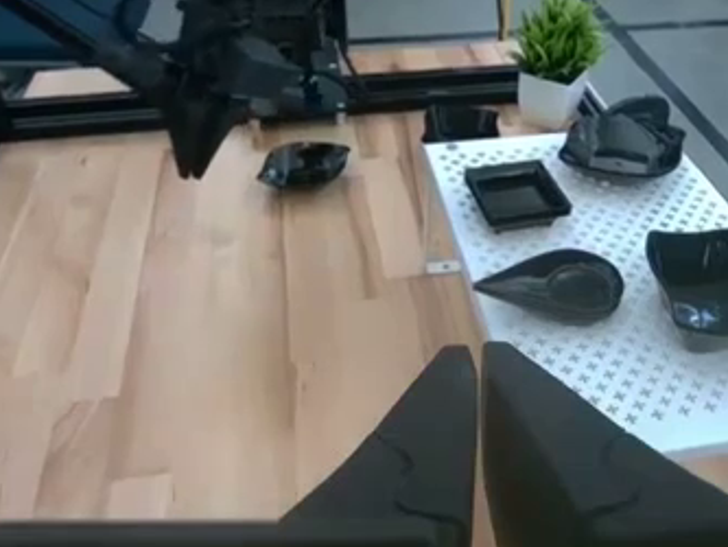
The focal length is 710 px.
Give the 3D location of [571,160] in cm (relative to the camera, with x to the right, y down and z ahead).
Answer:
(16.5, -8.9, 54.9)

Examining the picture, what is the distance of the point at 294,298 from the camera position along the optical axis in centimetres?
66.2

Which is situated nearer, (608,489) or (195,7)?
(608,489)

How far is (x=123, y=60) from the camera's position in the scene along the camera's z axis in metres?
0.533

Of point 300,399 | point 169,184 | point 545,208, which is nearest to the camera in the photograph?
point 545,208

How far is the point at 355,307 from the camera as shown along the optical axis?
65.0cm

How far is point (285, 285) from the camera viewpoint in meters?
0.675

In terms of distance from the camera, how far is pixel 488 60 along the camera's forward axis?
96.7cm

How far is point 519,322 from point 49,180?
1.961ft

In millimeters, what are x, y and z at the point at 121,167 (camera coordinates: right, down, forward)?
(-276, -122, 827)

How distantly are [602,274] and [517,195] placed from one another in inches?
4.17

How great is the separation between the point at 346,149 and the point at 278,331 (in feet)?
0.839

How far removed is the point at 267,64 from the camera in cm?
55.2

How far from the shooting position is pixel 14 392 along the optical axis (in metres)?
0.595

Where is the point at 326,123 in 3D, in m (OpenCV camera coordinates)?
(-0.045, -0.188, 0.885)

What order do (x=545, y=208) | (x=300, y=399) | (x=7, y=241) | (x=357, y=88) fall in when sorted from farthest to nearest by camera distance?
(x=357, y=88)
(x=7, y=241)
(x=300, y=399)
(x=545, y=208)

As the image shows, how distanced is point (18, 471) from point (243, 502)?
0.562 feet

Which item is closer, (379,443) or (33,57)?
(379,443)

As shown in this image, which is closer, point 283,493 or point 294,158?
point 283,493

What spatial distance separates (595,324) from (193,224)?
0.453 meters

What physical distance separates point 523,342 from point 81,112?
2.230 ft

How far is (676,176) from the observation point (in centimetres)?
55.3

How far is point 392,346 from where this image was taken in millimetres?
616
